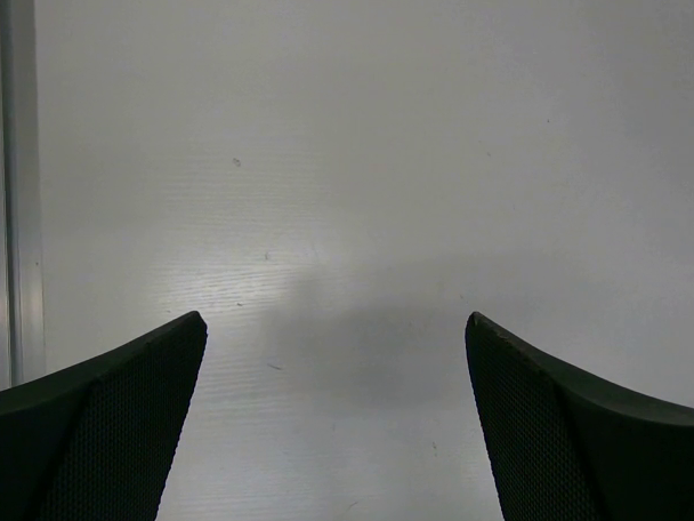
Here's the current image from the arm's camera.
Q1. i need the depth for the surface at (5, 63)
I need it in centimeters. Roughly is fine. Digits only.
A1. 36

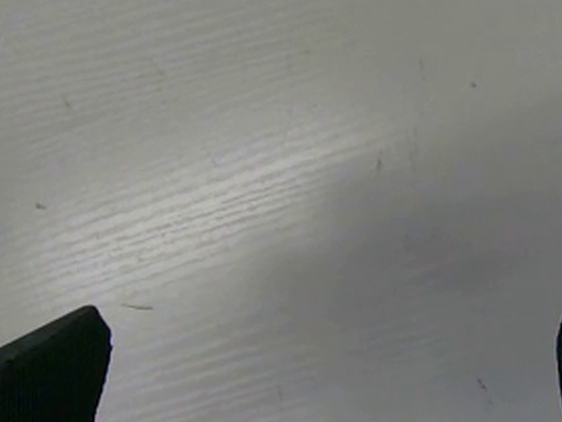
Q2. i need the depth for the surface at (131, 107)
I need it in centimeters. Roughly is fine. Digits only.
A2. 32

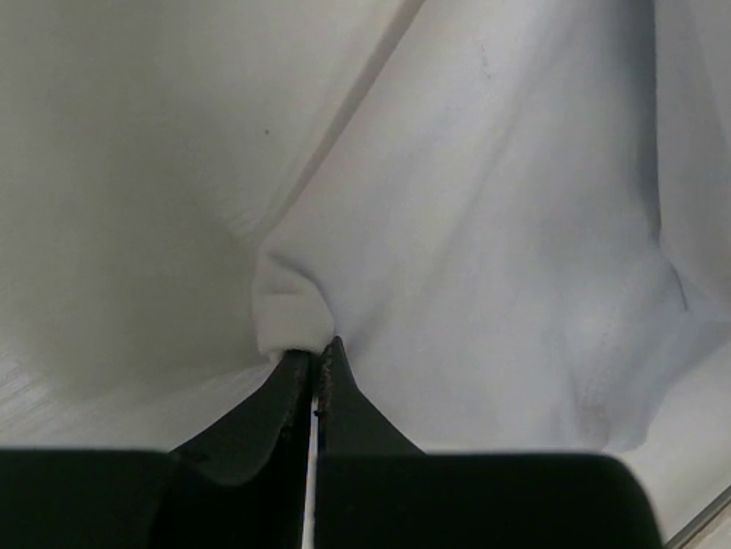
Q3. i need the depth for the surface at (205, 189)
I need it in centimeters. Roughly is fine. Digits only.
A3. 12

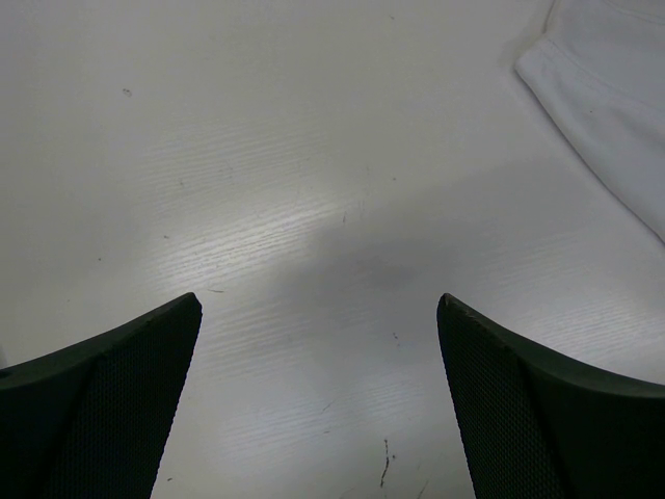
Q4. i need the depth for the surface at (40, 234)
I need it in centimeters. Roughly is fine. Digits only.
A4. 31

